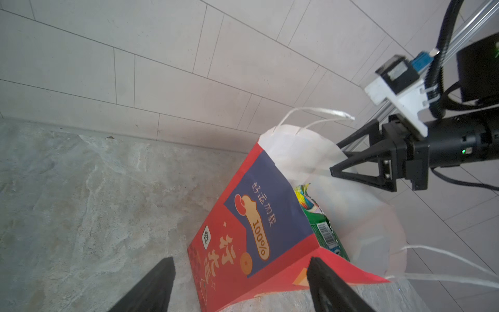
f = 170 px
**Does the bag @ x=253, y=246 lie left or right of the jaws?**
right

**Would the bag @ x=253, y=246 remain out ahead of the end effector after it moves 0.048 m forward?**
yep

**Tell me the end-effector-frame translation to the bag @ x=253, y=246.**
right: 0.014 m, then down: 0.061 m, then forward: 0.063 m

